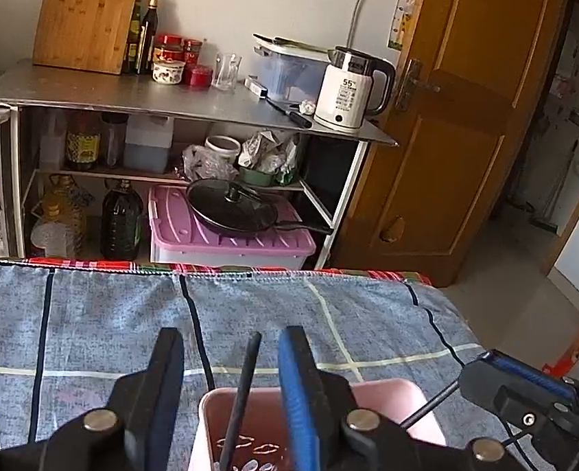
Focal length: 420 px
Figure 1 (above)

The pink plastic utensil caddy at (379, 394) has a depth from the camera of 0.26 m.
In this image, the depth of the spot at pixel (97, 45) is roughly 1.14 m.
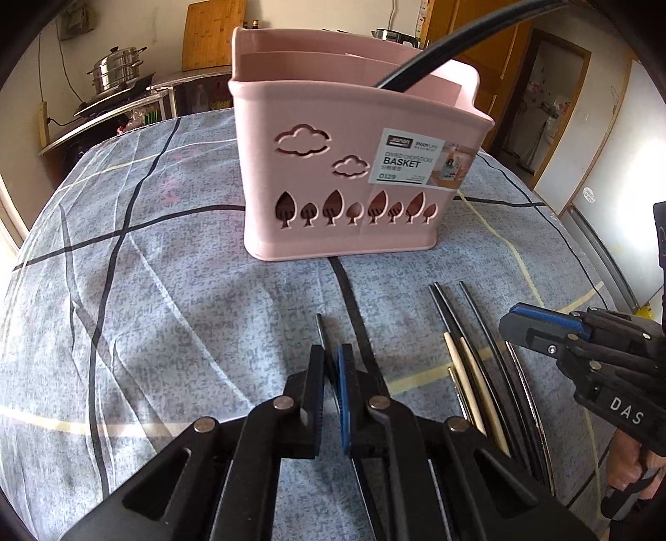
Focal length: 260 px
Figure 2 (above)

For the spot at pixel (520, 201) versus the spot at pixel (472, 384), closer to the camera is the spot at pixel (472, 384).
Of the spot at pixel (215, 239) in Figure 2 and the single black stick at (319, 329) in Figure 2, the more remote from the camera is the spot at pixel (215, 239) in Figure 2.
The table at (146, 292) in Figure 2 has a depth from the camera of 0.13 m.
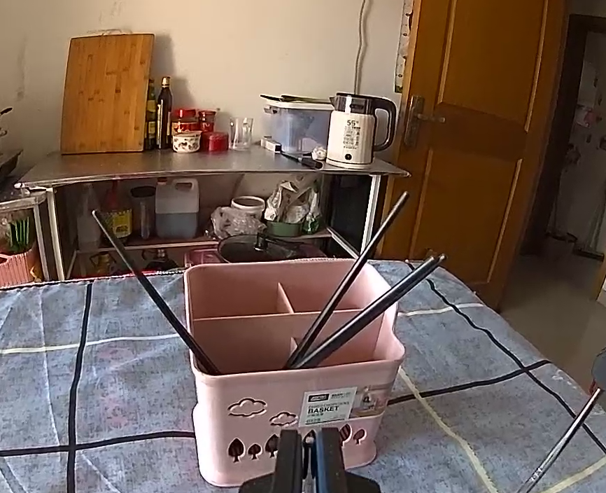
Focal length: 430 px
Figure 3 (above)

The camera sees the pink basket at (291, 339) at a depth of 0.30 m.
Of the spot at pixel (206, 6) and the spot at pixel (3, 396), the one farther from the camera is the spot at pixel (206, 6).
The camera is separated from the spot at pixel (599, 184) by 3.26 m.
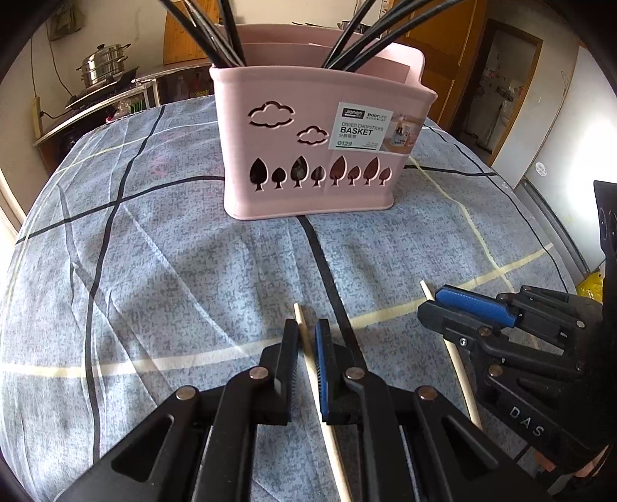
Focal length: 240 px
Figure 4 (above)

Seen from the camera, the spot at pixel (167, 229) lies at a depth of 0.15 m.
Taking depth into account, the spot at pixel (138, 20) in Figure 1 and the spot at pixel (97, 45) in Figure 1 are 0.16 m apart.
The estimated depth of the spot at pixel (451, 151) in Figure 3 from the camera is 1.56 m.
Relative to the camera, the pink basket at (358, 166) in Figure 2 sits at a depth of 0.12 m.
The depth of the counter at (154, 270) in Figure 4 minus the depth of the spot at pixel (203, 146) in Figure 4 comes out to -0.09 m.
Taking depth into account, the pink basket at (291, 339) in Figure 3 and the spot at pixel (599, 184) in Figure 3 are 4.07 m apart.
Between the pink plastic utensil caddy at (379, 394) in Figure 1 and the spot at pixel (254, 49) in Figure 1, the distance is 1.39 m.
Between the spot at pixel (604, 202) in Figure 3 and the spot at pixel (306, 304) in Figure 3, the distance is 4.15 m.
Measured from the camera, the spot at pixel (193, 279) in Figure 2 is 0.14 m away.
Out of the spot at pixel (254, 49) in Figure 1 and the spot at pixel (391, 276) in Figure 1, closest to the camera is the spot at pixel (391, 276) in Figure 1.
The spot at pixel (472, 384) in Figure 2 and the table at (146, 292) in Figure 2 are 0.20 m apart.
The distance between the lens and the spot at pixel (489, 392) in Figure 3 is 0.42 m.
